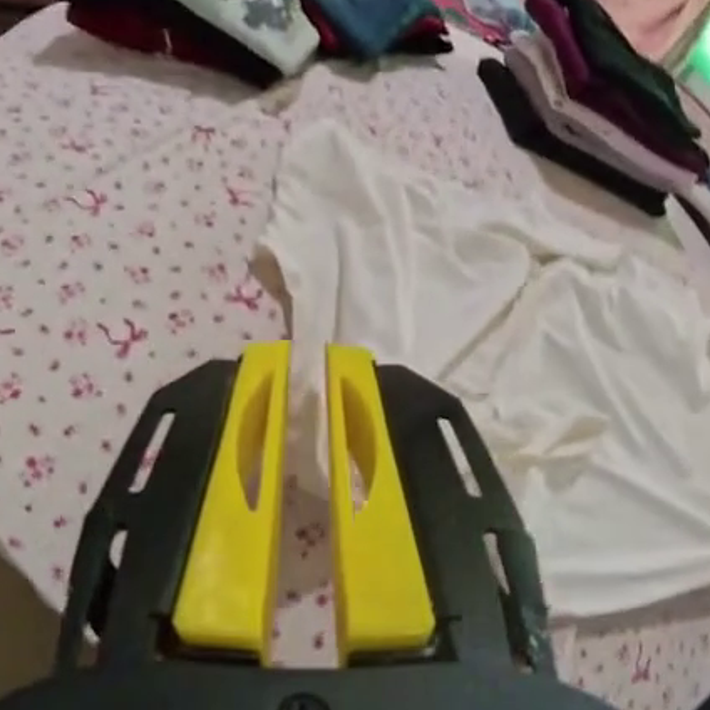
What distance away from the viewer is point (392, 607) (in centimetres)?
6.4

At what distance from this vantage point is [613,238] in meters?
0.560

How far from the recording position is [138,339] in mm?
242

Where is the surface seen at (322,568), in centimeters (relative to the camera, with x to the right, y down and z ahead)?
(-1.5, 10.5, 21.7)

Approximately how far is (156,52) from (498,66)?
0.554 meters

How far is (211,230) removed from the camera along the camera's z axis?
0.303 m

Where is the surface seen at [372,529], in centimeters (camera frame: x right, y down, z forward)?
(0.3, 2.9, 7.5)

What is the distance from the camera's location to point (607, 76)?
479 mm

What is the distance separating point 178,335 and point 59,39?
15.93 inches

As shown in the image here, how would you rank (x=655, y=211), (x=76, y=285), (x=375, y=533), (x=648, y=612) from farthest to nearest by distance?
(x=655, y=211) > (x=648, y=612) > (x=76, y=285) > (x=375, y=533)

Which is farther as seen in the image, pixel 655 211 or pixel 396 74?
pixel 655 211

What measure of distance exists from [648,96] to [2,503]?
0.763 meters

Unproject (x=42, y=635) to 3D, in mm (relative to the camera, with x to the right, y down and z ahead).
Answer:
(-530, 495, 614)

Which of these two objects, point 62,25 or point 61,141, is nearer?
point 61,141

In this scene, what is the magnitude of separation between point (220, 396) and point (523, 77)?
2.431 ft

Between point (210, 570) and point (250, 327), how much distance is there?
0.715 ft

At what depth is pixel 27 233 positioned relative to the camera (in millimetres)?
245

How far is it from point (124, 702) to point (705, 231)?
1087 mm

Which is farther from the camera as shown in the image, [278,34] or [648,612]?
[278,34]

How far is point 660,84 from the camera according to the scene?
572 mm

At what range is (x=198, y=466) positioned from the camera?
8.2 cm

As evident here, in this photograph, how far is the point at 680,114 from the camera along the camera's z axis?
1.893ft

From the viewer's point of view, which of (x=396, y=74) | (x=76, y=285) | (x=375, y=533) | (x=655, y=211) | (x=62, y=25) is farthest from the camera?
(x=655, y=211)
